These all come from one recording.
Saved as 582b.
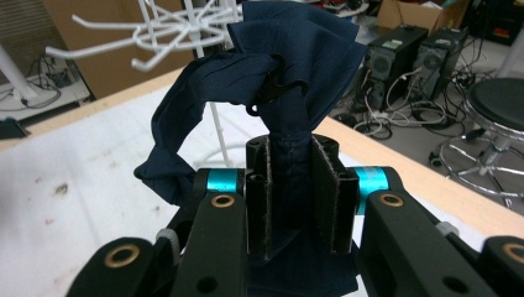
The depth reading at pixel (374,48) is 140.3 cm.
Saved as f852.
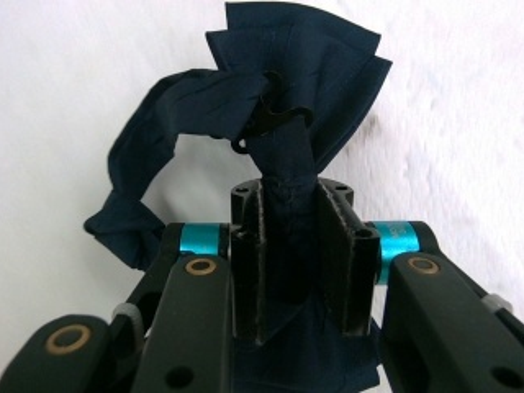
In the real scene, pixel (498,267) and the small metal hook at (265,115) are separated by 11.5 cm, point to point.
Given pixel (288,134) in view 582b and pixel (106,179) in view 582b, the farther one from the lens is pixel (106,179) in view 582b.
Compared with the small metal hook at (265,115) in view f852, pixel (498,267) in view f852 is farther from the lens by 4.8 cm.
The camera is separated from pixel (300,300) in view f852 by 9.3 cm.
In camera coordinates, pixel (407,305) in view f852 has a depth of 6.4 cm.
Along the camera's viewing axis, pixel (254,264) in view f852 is 7.4 cm out.
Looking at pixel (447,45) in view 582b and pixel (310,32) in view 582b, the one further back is pixel (447,45) in view 582b.
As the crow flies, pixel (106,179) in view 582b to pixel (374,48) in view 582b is 142.2 cm.
